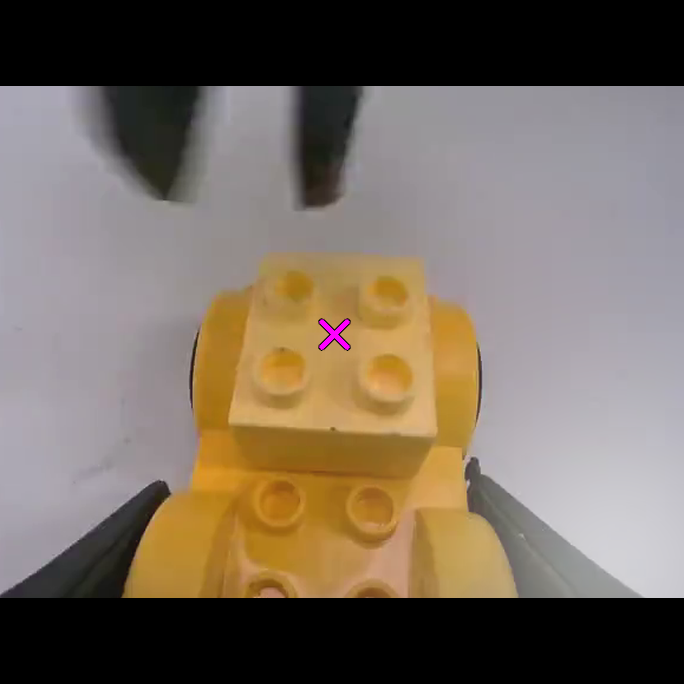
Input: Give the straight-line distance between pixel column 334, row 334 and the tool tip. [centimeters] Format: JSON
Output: {"estimate_cm": 3.9}
